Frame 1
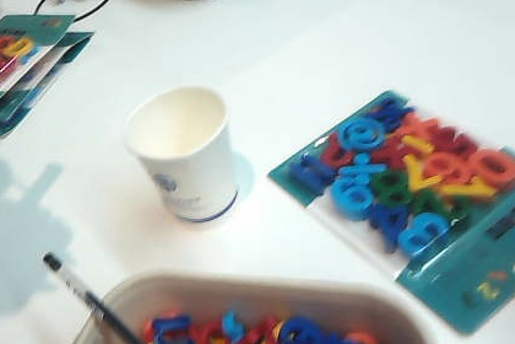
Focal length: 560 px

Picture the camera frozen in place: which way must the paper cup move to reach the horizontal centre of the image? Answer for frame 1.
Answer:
right
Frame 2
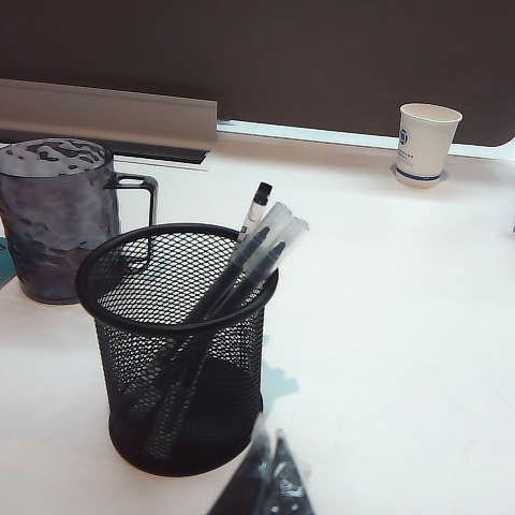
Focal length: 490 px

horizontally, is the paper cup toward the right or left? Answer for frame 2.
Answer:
right
